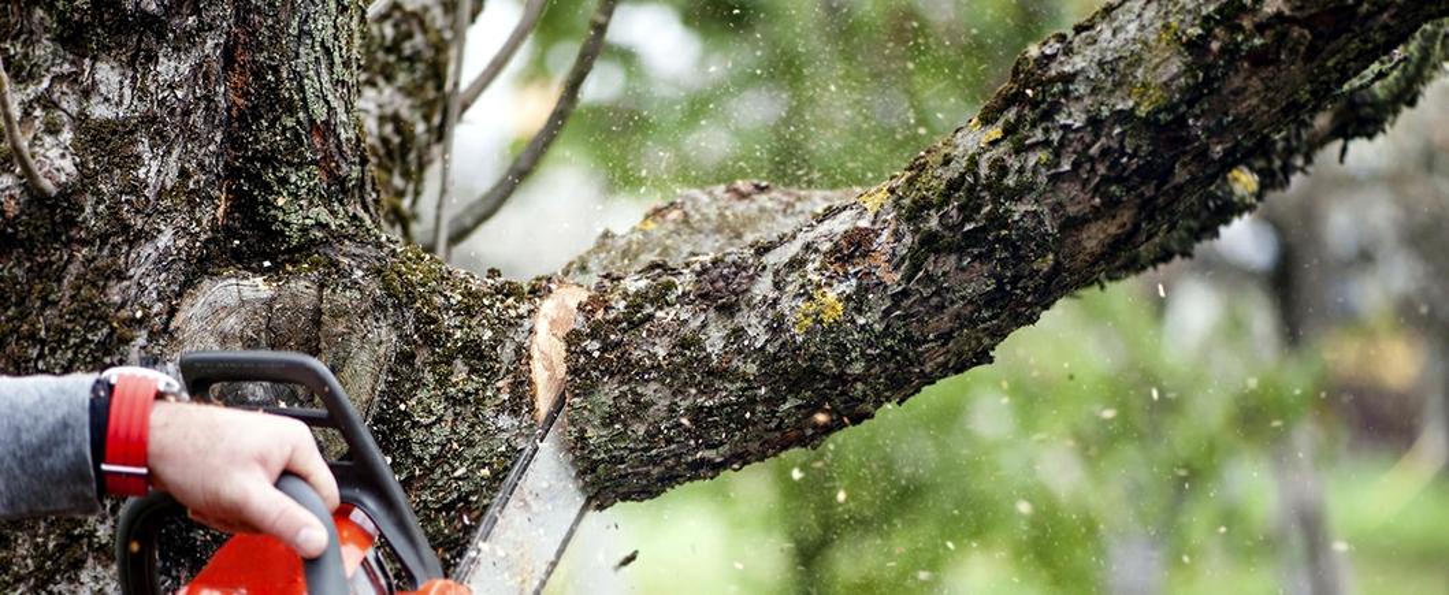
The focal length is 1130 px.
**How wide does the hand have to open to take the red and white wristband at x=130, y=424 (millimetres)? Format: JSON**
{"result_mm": 22}

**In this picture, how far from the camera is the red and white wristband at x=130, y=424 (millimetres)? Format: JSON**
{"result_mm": 572}

